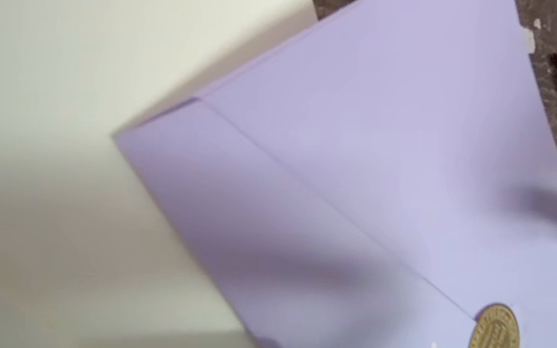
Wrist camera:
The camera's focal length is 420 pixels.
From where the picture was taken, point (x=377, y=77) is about 11.6 cm away.
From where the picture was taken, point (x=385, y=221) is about 11.6 cm away.
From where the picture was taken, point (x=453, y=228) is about 12.8 cm away.
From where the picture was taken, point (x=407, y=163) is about 12.0 cm away.
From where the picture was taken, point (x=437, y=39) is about 12.6 cm away.
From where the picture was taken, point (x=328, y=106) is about 10.9 cm away.
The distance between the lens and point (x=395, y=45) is 11.9 cm.
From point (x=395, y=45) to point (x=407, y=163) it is 3.3 cm.
